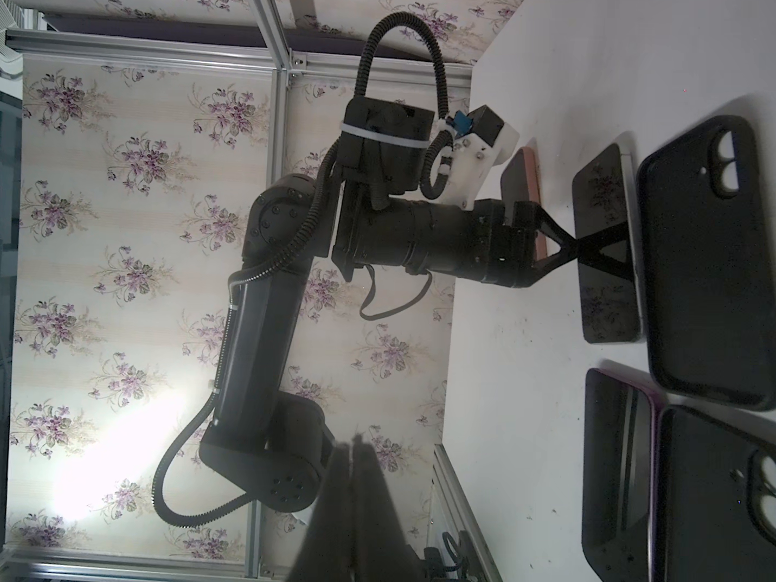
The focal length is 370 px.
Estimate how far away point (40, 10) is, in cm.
76.6
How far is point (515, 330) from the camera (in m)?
0.46
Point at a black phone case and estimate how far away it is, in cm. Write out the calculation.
Position in the image: (712, 314)
Opposite edges: (685, 133), (723, 403)
Size in the image = √((723 - 685)² + (403 - 133)²) = 273 px
True size ≈ 15.4 cm
Distance from the camera = focal length × true size / size in the image = 370 × 15.4 / 273 = 20.9 cm
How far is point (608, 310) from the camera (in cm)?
29.2
